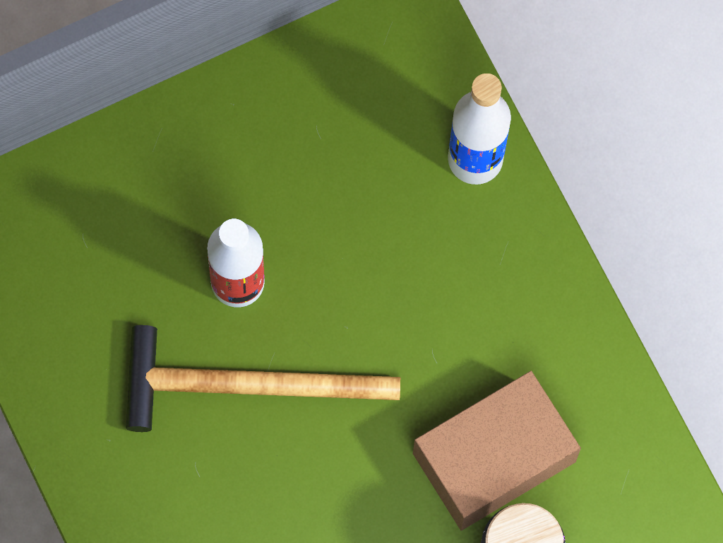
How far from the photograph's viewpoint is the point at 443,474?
3304mm

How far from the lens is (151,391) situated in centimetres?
337.4

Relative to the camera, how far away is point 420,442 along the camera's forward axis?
130.44 inches

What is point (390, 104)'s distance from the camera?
348.7 cm

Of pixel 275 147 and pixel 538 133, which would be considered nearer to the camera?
pixel 275 147

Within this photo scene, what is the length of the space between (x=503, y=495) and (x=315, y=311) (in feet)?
0.970

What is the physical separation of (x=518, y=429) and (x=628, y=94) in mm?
929

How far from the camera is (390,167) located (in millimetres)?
3468

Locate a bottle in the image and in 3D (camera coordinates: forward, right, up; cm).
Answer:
[479,132], at (331.6, 12.3, 14.4)

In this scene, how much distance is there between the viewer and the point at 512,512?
321.2 centimetres

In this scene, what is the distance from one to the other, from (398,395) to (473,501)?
0.501 feet

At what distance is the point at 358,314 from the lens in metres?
3.421

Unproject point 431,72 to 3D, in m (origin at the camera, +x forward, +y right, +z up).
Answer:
(3.499, 0.077, 0.217)

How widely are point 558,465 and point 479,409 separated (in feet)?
0.339

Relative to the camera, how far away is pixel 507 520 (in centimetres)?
320.9

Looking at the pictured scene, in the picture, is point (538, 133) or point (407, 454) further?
point (538, 133)

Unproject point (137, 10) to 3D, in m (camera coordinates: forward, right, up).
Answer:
(3.271, -0.229, 0.267)
